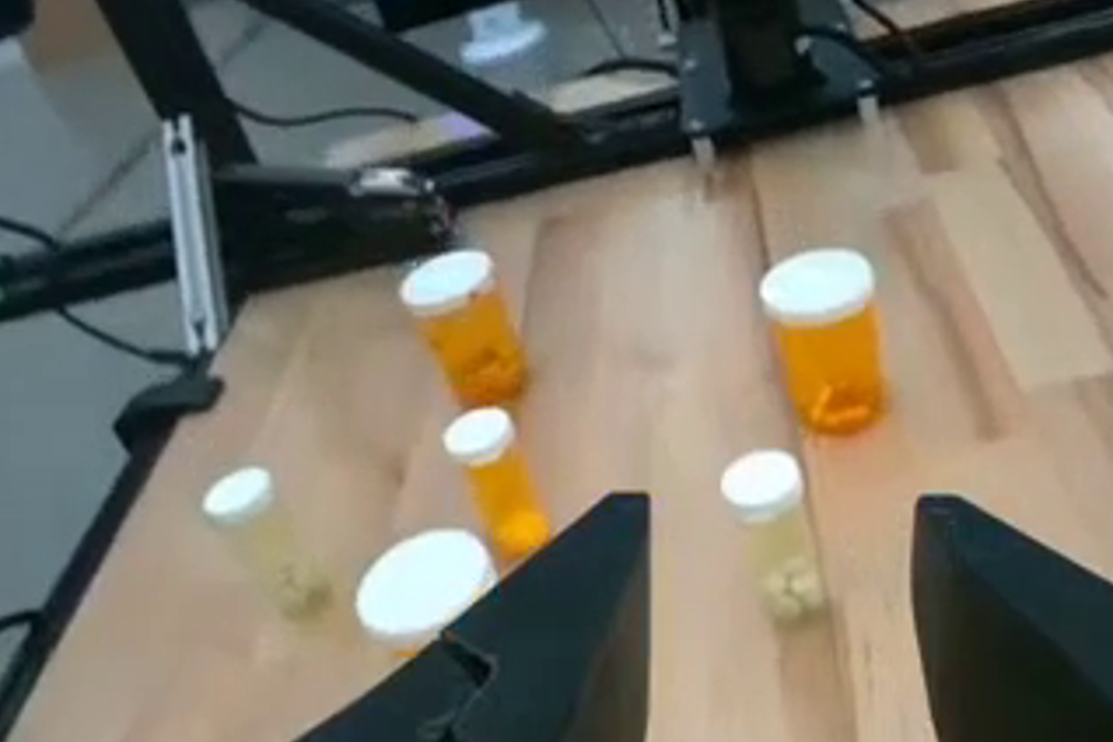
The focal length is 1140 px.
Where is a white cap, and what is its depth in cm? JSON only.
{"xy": [428, 579], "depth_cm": 36.5}
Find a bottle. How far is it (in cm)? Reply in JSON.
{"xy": [761, 481], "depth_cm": 37.3}
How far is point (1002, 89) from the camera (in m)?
0.708
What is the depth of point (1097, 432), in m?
0.442
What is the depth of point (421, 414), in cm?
57.3
